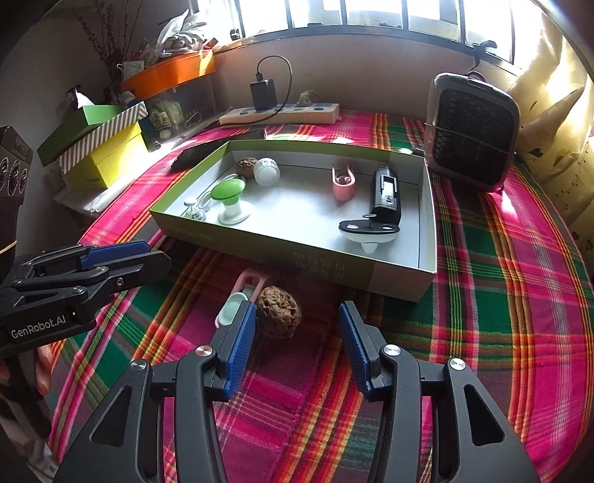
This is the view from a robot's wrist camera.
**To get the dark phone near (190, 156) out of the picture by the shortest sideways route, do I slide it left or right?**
left

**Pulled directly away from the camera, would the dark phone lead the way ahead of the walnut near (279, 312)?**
yes

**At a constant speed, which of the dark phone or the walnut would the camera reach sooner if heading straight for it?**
the walnut

